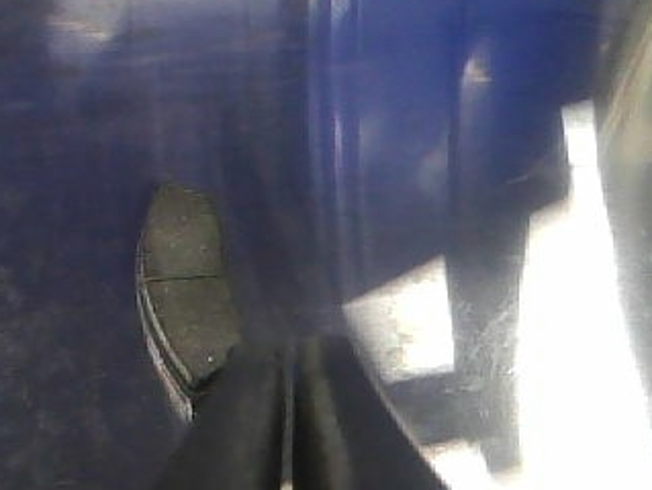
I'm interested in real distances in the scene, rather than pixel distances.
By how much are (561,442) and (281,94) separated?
220 mm

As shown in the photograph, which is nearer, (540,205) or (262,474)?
(262,474)

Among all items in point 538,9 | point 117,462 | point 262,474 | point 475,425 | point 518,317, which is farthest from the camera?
point 538,9

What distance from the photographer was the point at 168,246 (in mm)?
408

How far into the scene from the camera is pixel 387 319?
0.419 m

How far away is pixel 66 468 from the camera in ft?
1.152

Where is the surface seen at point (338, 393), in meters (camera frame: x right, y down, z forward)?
(0.001, 0.015, 0.103)

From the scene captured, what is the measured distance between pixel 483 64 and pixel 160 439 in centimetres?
29.3

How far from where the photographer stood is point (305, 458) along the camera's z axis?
0.336 ft

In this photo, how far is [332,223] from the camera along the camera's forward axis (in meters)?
0.451

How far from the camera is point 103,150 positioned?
18.17 inches

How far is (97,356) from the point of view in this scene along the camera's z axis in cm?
38.3

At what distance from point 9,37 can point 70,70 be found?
0.132 feet

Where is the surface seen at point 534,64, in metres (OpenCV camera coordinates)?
(0.117, -0.101, 0.563)

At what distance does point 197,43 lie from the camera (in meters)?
0.527

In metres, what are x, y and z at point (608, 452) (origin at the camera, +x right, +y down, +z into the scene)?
(0.105, 0.077, 0.392)

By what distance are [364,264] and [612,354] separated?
0.352 feet

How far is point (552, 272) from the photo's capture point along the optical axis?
17.77 inches

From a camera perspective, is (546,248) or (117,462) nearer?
(117,462)

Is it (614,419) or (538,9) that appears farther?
(538,9)

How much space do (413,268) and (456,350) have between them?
4.4 centimetres

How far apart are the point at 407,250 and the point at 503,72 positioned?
15.7 centimetres

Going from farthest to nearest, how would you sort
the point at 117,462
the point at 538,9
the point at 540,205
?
the point at 538,9, the point at 540,205, the point at 117,462
